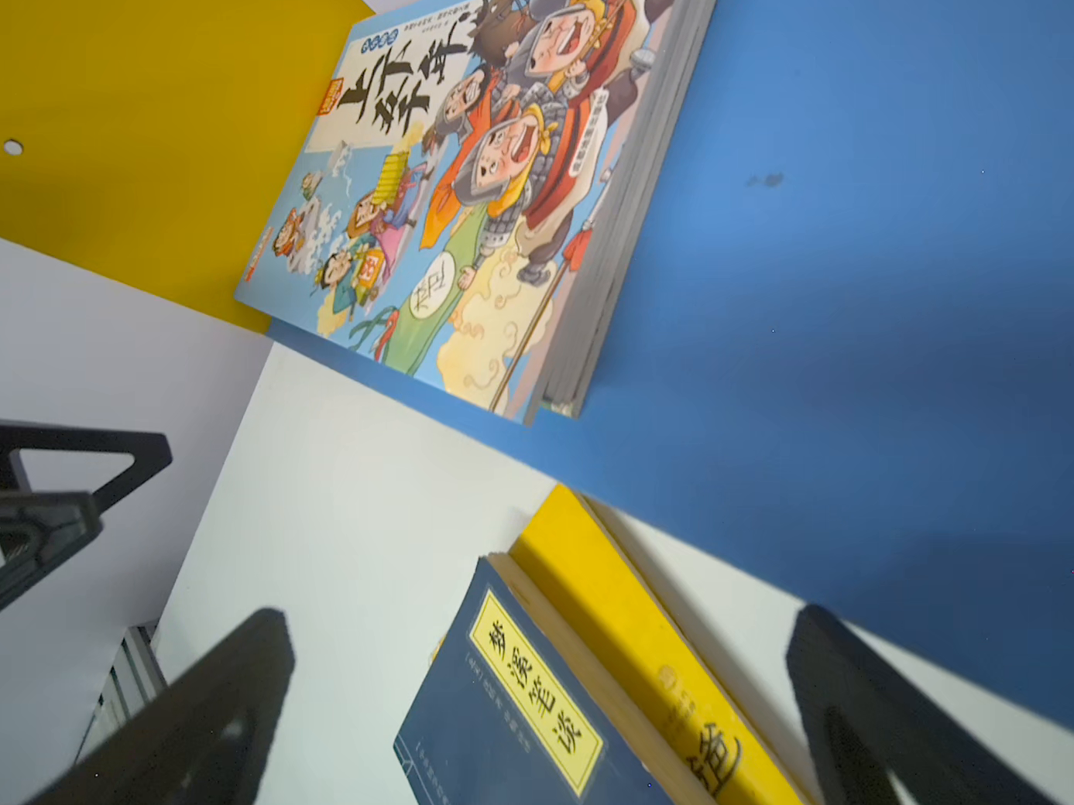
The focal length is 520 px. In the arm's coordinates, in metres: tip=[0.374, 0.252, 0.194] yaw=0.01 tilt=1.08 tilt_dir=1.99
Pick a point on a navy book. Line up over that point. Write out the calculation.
Navy book: at (498, 739)
Spot straight below the gripper: (643, 638)
Offset right in the image: about -0.148 m
Offset up in the image: about -0.047 m
Image right, in the arm's axes = (cos(yaw), sin(yaw)) = (cos(0.01), sin(0.01)) = (1.000, 0.010)
Image up, in the arm's axes = (-sin(yaw), cos(yaw)) = (-0.010, 1.000)
Move = offset right * image right + offset up * image up = -0.148 * (1.000, 0.010) + (-0.047) * (-0.010, 1.000) = (-0.148, -0.048) m
Target = tip + move = (0.374, 0.252) + (-0.148, -0.048) = (0.226, 0.204) m
Distance to move = sqrt((-0.148)^2 + (-0.048)^2) = 0.156 m
Lined up to begin with (within 0.02 m)? 0.156 >= 0.02, so no
